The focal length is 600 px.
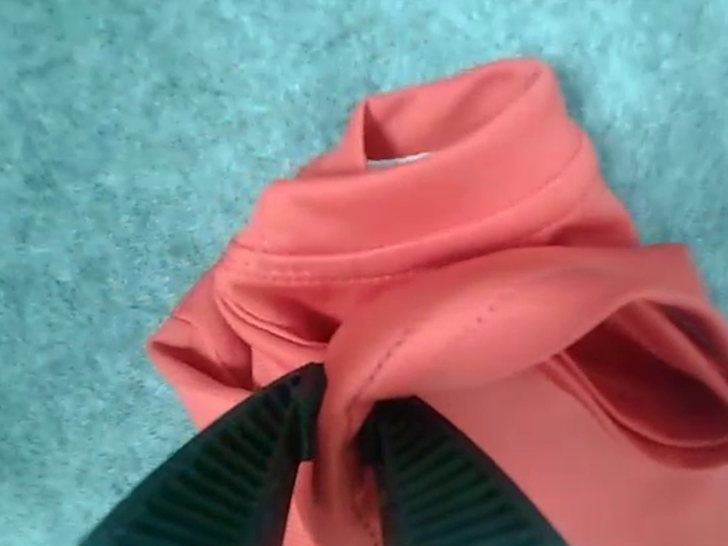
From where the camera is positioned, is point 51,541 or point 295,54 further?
point 51,541

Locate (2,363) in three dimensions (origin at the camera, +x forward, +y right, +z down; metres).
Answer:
(0.165, -0.097, 0.024)

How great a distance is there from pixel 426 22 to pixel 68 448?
15.0 centimetres

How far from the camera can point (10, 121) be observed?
0.143 m

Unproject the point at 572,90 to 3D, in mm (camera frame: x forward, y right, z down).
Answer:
(142, 49, -43)

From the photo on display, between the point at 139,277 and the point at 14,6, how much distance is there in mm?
66

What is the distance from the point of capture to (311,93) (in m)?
0.141

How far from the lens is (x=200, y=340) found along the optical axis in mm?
147

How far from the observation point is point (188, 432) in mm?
173

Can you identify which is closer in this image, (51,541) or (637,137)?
(637,137)

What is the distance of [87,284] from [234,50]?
2.77 inches

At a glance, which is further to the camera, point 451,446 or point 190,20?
point 190,20

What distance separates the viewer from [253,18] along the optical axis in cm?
13.5

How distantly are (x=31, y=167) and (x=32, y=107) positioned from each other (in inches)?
0.56

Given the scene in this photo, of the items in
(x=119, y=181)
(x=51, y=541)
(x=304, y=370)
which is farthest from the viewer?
(x=51, y=541)

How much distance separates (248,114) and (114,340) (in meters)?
0.071

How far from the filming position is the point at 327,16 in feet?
0.445

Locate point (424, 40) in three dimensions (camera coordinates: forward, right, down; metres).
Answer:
(0.138, 0.014, -0.052)

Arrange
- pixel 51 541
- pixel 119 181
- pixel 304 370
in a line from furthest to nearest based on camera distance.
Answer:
pixel 51 541, pixel 119 181, pixel 304 370

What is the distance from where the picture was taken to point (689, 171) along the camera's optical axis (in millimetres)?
149

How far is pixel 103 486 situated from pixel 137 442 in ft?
0.063

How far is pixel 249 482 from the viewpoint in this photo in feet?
0.311

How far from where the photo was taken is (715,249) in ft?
0.510
